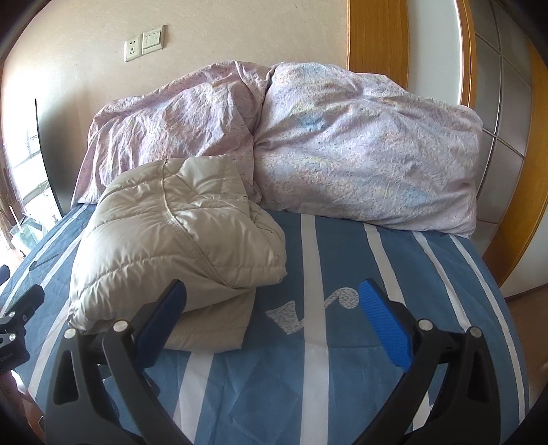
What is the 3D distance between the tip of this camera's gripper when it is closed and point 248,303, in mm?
127

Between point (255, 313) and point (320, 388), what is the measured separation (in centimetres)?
12.6

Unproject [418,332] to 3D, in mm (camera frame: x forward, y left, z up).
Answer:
(60, -57, -43)

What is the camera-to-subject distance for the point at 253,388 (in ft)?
0.56

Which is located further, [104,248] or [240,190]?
[240,190]

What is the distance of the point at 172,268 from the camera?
171 millimetres

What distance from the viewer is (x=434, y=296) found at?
0.840 feet

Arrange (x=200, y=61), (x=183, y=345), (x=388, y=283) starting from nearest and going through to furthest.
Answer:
(x=183, y=345) → (x=388, y=283) → (x=200, y=61)

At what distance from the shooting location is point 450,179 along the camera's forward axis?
33.1cm

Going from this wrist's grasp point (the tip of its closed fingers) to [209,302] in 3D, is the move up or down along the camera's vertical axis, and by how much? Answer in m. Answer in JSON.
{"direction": "down", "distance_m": 0.044}

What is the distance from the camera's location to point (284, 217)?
0.42 metres

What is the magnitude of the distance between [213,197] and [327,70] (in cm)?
33.3

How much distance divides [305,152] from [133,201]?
1.036 ft

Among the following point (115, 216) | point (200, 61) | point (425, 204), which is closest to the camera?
point (115, 216)

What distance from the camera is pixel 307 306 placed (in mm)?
263

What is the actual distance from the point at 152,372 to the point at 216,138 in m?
0.41

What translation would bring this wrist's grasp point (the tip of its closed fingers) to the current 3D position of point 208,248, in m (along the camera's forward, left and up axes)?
(0.067, 0.064, 0.013)

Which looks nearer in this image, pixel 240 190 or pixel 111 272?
pixel 111 272

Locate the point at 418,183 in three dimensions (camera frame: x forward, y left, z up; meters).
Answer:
(0.338, -0.288, 0.078)

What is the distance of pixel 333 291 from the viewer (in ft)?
0.93

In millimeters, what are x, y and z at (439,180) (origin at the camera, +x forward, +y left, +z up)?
(334, -349, 90)

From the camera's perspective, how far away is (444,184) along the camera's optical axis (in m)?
0.34

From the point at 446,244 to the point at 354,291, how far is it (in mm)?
299

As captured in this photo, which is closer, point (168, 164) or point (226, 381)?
point (226, 381)

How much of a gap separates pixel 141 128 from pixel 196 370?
0.51 m

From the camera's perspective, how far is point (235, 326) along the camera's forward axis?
21.1cm

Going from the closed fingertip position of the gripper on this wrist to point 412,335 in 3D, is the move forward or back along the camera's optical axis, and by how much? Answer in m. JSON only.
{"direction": "back", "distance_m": 0.069}
